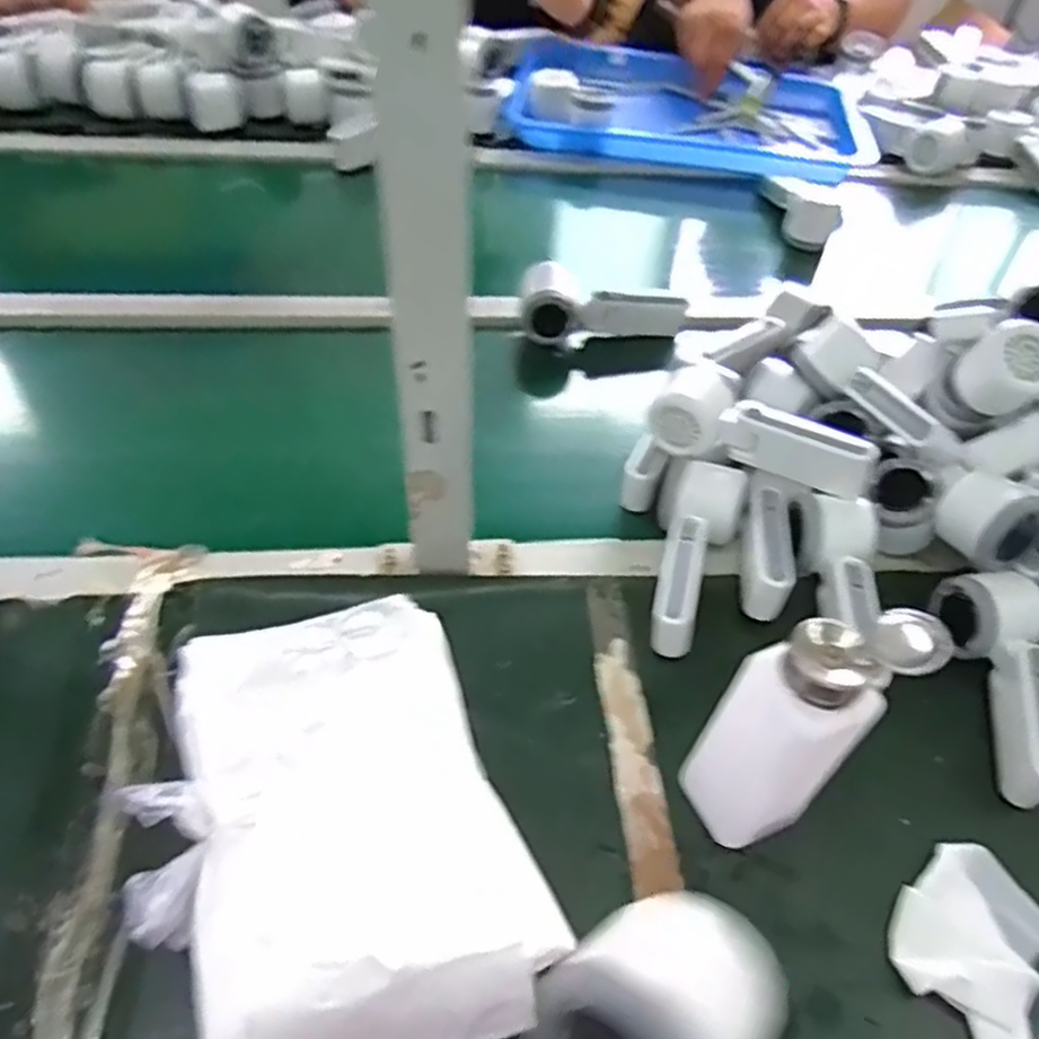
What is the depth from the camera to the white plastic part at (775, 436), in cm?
61.5
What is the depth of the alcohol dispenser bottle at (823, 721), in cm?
43.5
